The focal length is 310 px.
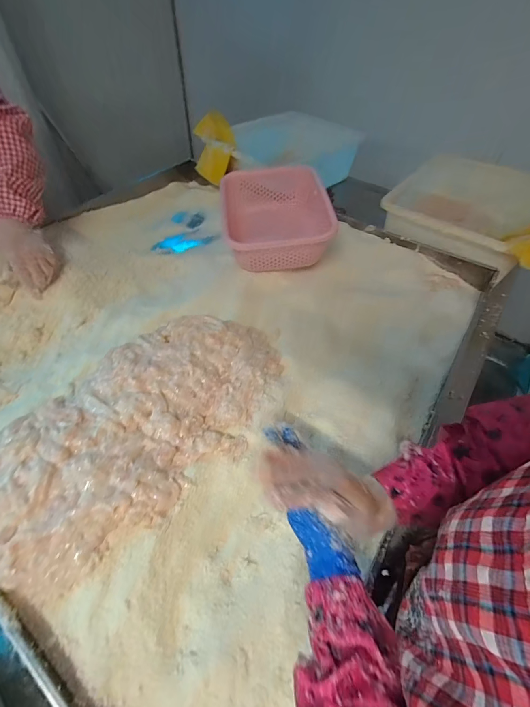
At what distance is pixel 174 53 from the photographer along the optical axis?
2066 millimetres

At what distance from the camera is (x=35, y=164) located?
0.698 m

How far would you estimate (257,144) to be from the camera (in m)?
1.351

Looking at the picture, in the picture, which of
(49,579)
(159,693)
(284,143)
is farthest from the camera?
(284,143)

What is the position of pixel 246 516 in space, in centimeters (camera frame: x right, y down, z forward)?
(-2.7, 23.3, 44.7)

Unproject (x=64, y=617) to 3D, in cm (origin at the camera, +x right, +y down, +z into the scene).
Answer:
(-22.6, 29.8, 35.3)

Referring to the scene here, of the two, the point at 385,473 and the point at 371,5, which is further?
the point at 371,5

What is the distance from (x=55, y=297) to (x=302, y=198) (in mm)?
673

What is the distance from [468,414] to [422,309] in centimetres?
41.0

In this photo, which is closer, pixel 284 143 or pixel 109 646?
pixel 109 646

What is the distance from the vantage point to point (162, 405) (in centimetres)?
49.2

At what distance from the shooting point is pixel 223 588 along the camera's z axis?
0.390m

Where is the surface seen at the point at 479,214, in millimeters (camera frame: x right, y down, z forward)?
(686, -445, 1001)

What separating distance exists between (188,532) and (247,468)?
115mm

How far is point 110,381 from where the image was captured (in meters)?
0.506

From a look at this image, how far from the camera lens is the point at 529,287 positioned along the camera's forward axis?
178.5cm

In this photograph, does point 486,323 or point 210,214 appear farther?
point 210,214

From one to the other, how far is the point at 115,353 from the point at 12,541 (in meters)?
0.285

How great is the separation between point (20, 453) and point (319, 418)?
0.436 metres

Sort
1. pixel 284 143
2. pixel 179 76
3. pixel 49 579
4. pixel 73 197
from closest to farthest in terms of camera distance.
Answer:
1. pixel 49 579
2. pixel 284 143
3. pixel 73 197
4. pixel 179 76

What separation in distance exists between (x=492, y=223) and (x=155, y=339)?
111.0cm

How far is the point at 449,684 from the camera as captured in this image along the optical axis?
188 millimetres

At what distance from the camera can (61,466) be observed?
416mm
